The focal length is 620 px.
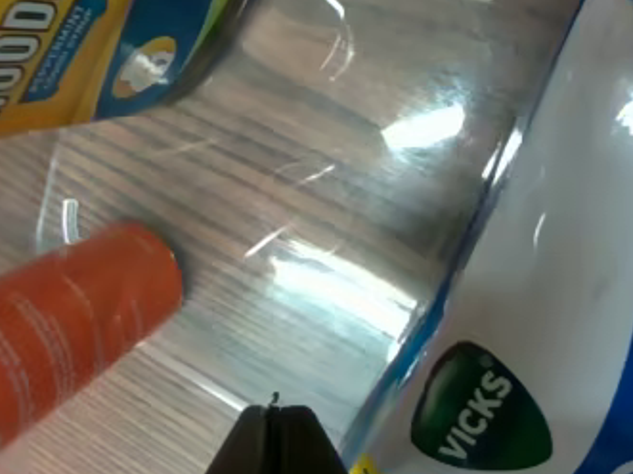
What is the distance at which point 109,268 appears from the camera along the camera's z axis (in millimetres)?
124

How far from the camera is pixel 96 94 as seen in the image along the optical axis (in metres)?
0.098

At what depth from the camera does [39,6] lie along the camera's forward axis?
72 millimetres

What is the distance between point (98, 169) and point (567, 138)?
0.355ft

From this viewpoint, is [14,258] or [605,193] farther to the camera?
[14,258]

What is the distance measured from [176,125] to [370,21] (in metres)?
0.048

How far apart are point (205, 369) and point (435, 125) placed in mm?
81

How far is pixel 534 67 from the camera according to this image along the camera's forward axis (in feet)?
0.363

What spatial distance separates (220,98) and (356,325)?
5.7 cm

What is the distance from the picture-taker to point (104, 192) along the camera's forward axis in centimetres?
14.7

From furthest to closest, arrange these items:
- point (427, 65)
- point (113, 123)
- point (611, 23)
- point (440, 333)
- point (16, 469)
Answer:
point (16, 469) → point (113, 123) → point (427, 65) → point (440, 333) → point (611, 23)

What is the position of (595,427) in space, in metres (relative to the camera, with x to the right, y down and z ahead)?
(0.036, 0.025, 0.084)

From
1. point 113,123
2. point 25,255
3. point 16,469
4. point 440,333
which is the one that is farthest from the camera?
point 16,469

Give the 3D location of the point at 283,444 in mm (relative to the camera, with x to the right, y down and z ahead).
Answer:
(-4, 26, 78)

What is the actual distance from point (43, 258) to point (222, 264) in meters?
0.040

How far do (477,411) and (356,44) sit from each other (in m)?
0.070

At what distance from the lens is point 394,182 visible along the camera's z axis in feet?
0.409

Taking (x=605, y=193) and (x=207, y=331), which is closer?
(x=605, y=193)

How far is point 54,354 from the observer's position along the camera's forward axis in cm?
10.4

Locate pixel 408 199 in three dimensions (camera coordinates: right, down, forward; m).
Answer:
(0.018, -0.008, 0.125)

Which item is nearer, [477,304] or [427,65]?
[477,304]

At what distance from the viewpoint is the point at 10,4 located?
0.068 meters

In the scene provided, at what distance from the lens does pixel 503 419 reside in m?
0.087
